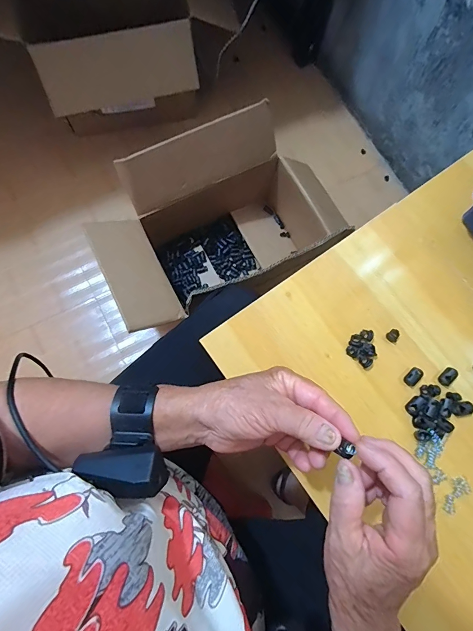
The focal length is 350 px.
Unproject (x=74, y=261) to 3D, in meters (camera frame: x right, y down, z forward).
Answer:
(-0.414, -0.137, 0.907)

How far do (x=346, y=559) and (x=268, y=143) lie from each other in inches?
29.86

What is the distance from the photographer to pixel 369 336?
15.57 inches

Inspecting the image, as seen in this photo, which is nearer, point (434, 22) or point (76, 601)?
point (76, 601)

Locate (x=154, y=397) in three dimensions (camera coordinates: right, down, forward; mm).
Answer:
(-69, 69, 300)

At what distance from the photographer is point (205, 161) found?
73.2cm

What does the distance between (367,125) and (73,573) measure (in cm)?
119.7

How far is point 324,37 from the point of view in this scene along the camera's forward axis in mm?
1022

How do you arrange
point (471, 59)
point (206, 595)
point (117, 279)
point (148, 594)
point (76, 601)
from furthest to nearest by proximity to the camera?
point (471, 59)
point (117, 279)
point (206, 595)
point (148, 594)
point (76, 601)

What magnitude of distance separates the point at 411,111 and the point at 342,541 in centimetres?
100.8

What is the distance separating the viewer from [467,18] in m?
0.690

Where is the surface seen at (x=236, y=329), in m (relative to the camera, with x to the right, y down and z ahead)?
(0.000, 0.015, 0.395)

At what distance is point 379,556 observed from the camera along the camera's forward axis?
0.229 meters

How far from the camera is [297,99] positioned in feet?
3.569

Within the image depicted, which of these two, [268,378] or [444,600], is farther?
[444,600]

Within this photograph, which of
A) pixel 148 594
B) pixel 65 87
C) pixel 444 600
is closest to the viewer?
pixel 148 594

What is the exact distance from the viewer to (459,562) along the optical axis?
36.2cm

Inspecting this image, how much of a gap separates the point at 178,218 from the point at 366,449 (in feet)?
2.310

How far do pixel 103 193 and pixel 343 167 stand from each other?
0.695 meters

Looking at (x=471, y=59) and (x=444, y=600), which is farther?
(x=471, y=59)

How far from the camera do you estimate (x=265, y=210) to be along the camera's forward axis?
97.4 cm

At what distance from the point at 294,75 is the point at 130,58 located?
53.7 cm

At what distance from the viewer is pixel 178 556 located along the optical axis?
260 millimetres
